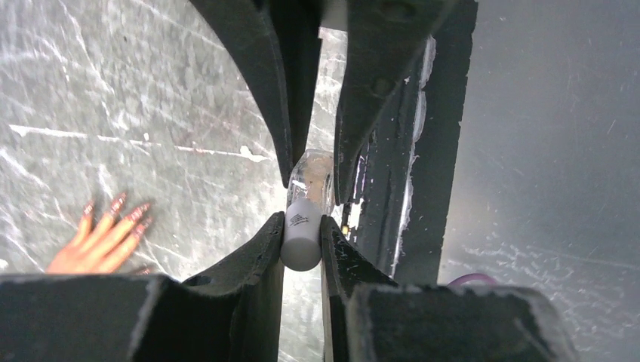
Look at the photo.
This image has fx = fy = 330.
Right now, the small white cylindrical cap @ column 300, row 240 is 1.2 in from the gripper tips.
